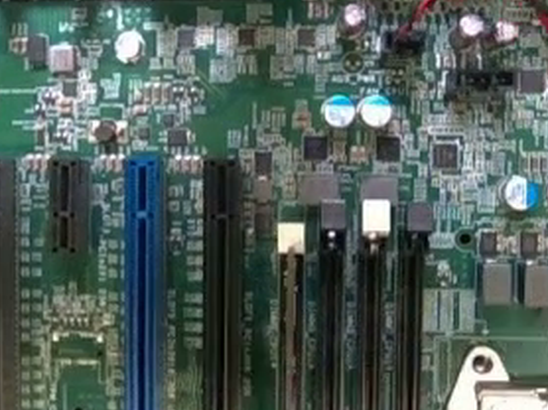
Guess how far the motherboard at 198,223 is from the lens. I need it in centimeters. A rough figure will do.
21 cm
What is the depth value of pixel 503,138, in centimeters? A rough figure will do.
20 cm
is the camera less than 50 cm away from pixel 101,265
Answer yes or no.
yes
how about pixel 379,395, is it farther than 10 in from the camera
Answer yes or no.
no
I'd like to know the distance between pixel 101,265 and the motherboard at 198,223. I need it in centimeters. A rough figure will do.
3 cm
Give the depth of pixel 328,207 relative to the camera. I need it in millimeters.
188 mm
